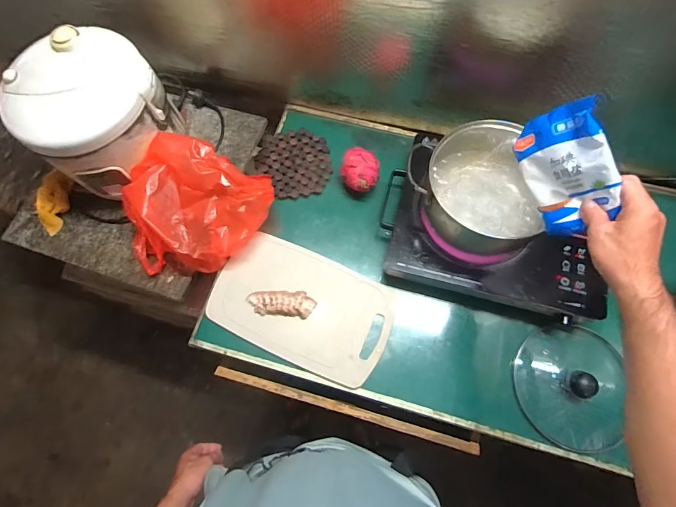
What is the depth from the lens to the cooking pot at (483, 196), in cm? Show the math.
Opposite edges: (479, 120), (479, 256)
True size across the line of sight: about 24.4 cm
Size in the image = 256 - 120 = 136 px
Focal length: about 370 px
Depth = focal length * true size / size in the image = 370 * 24.4 / 136 = 66.4 cm
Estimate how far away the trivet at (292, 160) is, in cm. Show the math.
Opposite edges: (253, 164), (331, 164)
True size across the line of sight: about 17.3 cm
Size in the image = 331 - 253 = 78 px
Depth = focal length * true size / size in the image = 370 * 17.3 / 78 = 82.1 cm
